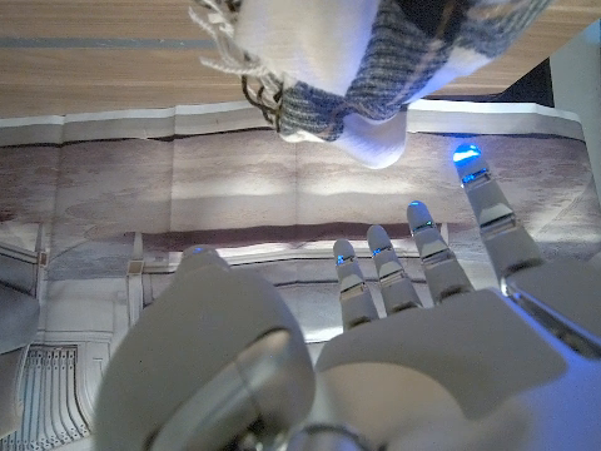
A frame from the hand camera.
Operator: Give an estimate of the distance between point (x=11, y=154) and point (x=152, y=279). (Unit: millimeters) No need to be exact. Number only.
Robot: 376
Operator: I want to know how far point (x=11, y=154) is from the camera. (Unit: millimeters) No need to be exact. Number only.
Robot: 623
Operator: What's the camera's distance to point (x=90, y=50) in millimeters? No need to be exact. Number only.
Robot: 421
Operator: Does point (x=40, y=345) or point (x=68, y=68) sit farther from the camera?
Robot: point (x=40, y=345)
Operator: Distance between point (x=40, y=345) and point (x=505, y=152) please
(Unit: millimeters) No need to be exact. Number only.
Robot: 942
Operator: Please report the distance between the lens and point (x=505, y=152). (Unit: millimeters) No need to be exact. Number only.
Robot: 523
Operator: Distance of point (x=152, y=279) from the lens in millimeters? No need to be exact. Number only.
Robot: 529
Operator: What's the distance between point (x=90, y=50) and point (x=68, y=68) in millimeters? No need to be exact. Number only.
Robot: 69
